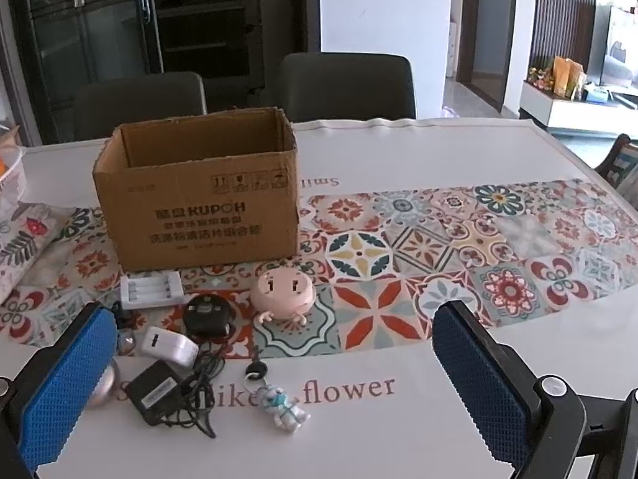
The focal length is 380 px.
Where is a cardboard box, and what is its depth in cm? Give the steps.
Pixel: (203, 189)
Edge pixels: (99, 200), (298, 180)
Apparent size = sqrt((298 - 99)**2 + (200 - 180)**2) = 200 px
Actual size ~ 22.6 cm
Depth = focal length * actual size / apparent size = 380 * 22.6 / 200 = 42.9 cm
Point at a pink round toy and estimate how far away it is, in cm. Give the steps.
Pixel: (282, 293)
Edge pixels: (250, 294), (314, 297)
Apparent size = sqrt((314 - 250)**2 + (297 - 294)**2) = 64 px
Actual size ~ 6.8 cm
Depth = focal length * actual size / apparent size = 380 * 6.8 / 64 = 40.4 cm
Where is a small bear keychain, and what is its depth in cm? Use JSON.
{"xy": [275, 402], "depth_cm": 29.8}
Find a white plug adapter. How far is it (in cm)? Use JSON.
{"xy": [161, 343], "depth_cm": 33.1}
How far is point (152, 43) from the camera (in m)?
1.589
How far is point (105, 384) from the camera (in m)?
0.313
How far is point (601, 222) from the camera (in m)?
0.484
